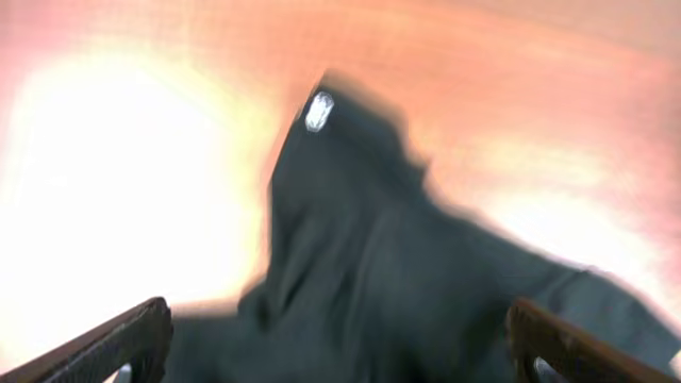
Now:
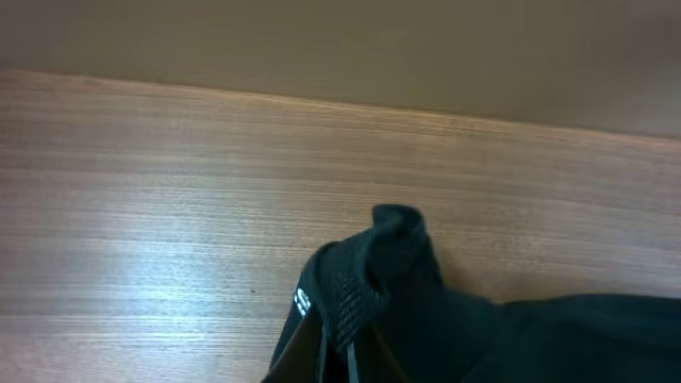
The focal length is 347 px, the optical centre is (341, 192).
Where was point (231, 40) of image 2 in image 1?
out of view
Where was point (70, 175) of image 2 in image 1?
out of view
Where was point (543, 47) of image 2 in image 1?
out of view
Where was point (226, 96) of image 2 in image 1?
out of view
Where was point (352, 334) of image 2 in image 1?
on the gripper
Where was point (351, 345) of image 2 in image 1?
on the gripper
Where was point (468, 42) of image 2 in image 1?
out of view
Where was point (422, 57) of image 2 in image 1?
out of view
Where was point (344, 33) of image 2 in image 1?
out of view
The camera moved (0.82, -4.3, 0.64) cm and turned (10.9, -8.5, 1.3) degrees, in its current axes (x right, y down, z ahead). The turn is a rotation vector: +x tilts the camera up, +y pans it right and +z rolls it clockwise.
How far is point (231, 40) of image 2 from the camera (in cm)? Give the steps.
In image 1: out of view, so can't triangulate
Depth by eye ~ 32.3 cm
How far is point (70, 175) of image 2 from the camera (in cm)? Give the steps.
In image 1: out of view, so can't triangulate
Depth by eye ~ 36.3 cm
